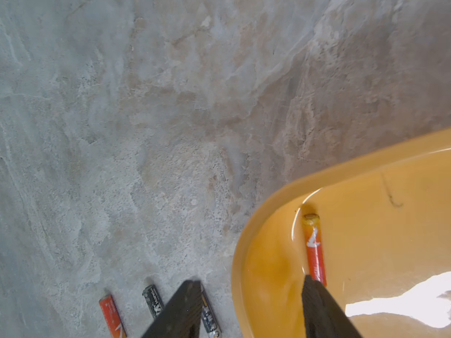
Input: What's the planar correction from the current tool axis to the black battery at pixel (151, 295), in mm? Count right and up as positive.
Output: [-85, -105]
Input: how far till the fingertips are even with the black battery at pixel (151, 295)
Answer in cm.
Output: 6.7
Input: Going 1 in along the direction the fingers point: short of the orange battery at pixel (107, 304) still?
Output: Yes
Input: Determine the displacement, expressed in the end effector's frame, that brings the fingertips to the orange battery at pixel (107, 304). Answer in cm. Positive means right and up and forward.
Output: [-13.2, -13.1, 7.6]
